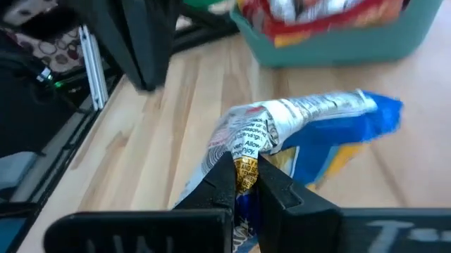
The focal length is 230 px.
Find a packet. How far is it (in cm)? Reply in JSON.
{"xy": [292, 126], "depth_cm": 10.8}
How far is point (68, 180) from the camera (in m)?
0.301
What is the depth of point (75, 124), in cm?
40.2
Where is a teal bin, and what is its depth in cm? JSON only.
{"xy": [353, 46], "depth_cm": 22.8}
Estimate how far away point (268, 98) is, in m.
0.268
